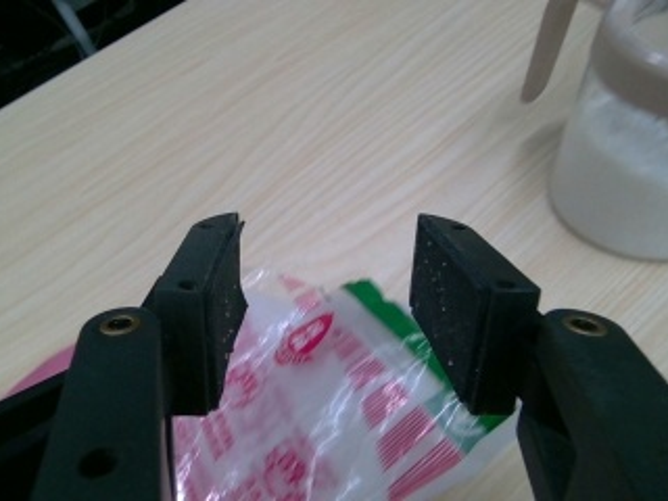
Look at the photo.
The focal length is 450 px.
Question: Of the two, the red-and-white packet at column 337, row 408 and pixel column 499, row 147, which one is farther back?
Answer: Pixel column 499, row 147 is further away.

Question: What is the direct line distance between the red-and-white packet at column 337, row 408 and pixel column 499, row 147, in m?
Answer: Just about 0.183m.

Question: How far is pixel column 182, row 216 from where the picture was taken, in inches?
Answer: Roughly 10.8in from the viewpoint.

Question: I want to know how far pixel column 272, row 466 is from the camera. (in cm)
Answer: Approximately 15.2cm.

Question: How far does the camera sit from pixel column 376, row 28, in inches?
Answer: Around 14.0in.

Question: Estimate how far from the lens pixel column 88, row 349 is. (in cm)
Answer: About 6.4cm.

